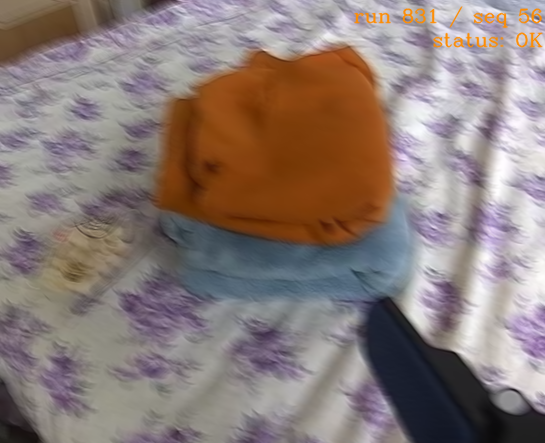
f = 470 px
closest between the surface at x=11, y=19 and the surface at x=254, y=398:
the surface at x=254, y=398
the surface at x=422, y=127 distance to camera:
520 mm
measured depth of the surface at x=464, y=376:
85 mm
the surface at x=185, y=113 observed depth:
389 mm
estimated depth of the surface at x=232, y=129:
340 mm
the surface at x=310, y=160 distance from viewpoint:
311 mm
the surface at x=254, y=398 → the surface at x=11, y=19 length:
1396 mm
